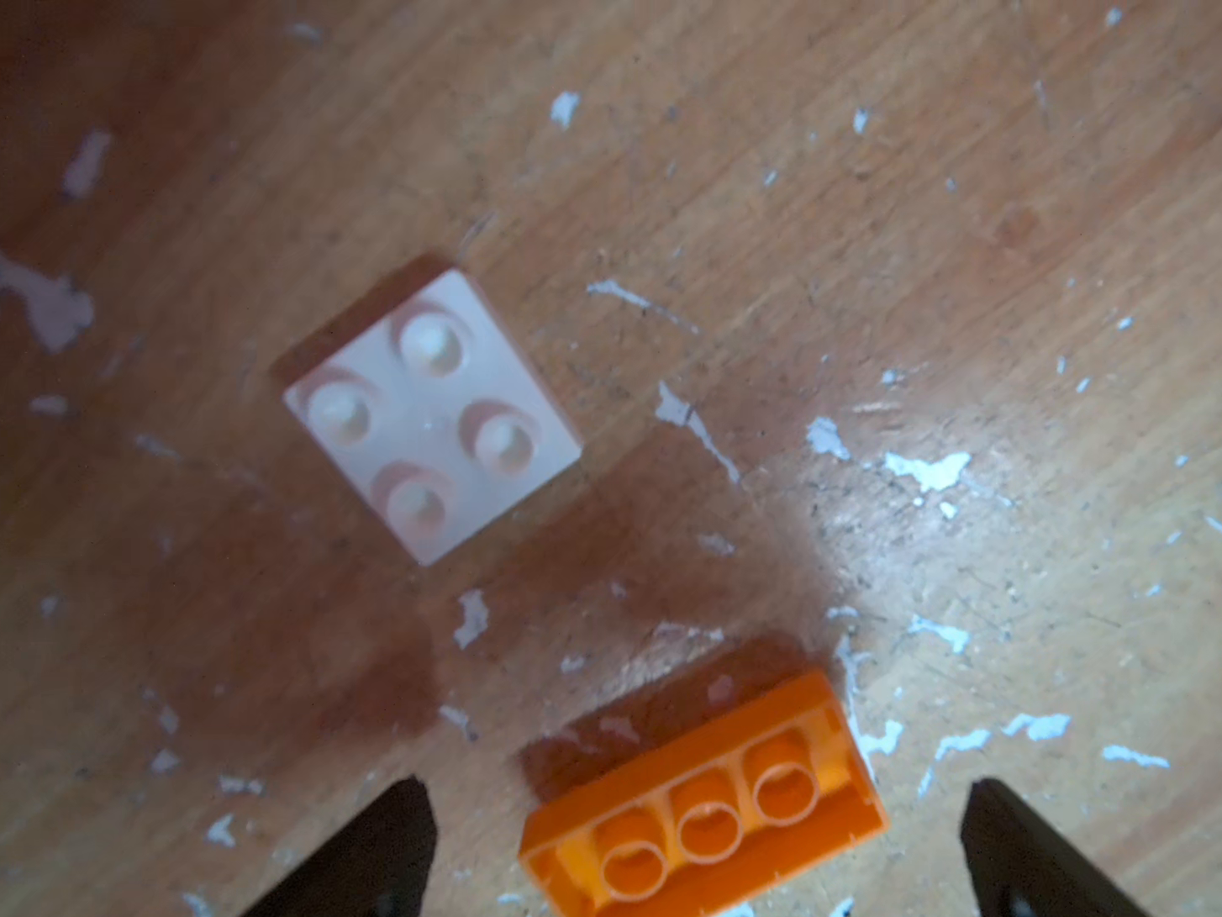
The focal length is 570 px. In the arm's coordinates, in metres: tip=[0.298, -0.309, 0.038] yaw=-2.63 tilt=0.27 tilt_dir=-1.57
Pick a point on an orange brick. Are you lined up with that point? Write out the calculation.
Orange brick: at (700, 824)
Going straight down, the gripper lands at: (688, 759)
Offset right in the picture ≈ 0.002 m
Offset up in the picture ≈ -0.014 m
Picture right, in the arm's axes = (cos(yaw), sin(yaw)) = (cos(-2.63), sin(-2.63)) = (-0.872, -0.490)
Picture up, in the arm's axes = (-sin(yaw), cos(yaw)) = (0.490, -0.872)
Move = offset right × picture right + offset up × picture up = 0.002 × (-0.872, -0.490) + (-0.014) × (0.490, -0.872) = (-0.009, 0.011) m
New position = tip + move = (0.298, -0.309) + (-0.009, 0.011) = (0.289, -0.298) m
Distance to move = √((-0.009)² + 0.011²) = 0.014 m
Lined up (within 0.02 m)? 0.014 < 0.02, so yes
